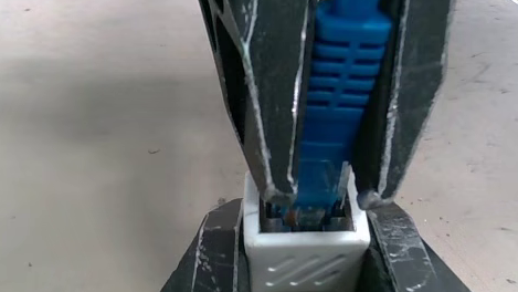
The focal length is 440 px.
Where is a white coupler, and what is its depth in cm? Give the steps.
Pixel: (305, 270)
Edge pixels: (248, 259), (362, 257)
Apparent size = sqrt((362 - 248)**2 + (259 - 257)**2) = 114 px
True size ~ 1.9 cm
Depth = focal length * true size / apparent size = 440 * 1.9 / 114 = 7.3 cm
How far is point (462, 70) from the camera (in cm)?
16.7
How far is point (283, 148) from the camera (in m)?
0.059
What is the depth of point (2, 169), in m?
0.117
